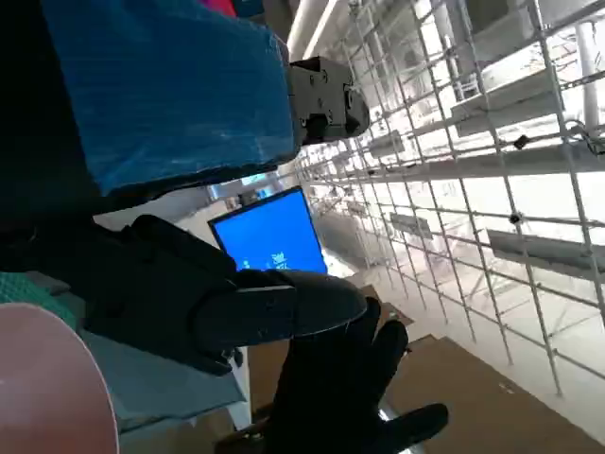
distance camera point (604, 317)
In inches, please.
106
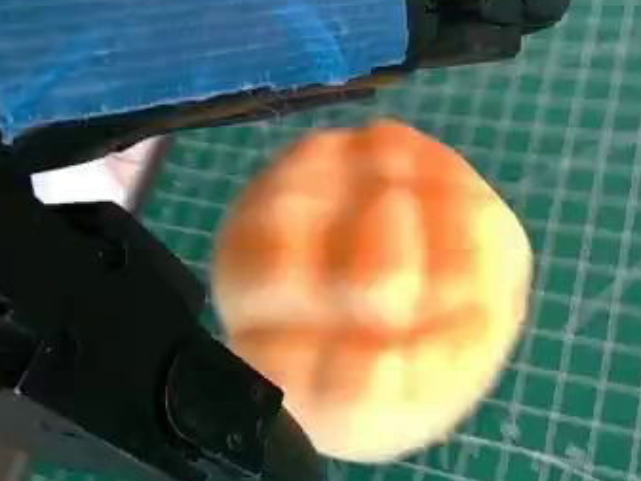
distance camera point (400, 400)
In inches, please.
6
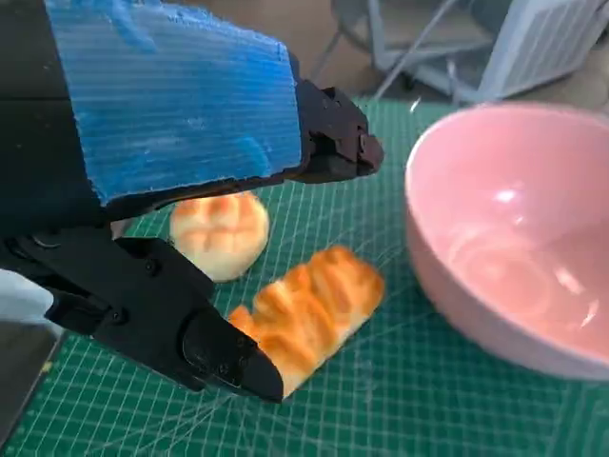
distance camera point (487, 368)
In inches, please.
10
